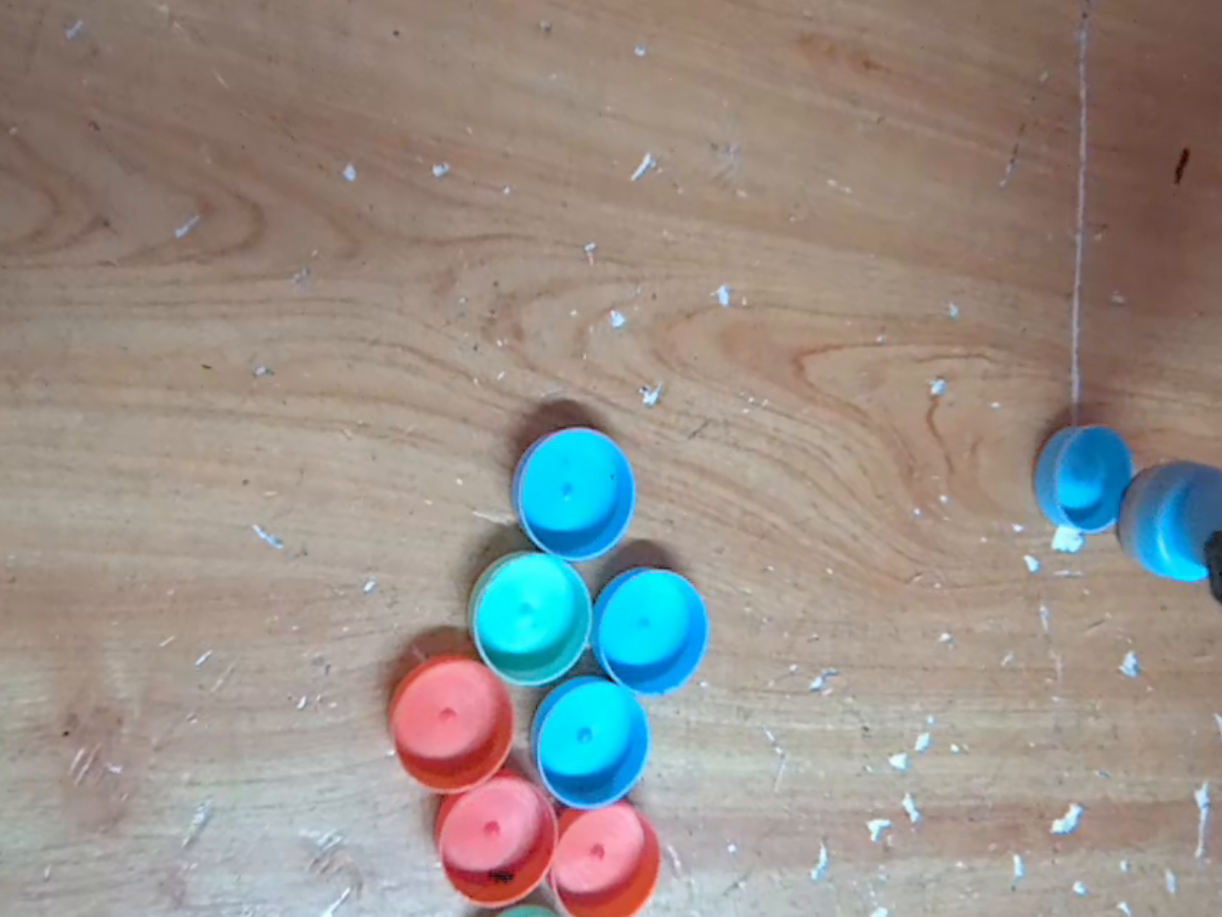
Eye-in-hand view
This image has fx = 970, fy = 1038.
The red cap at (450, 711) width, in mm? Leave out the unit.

26

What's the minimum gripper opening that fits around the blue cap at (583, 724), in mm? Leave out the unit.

26

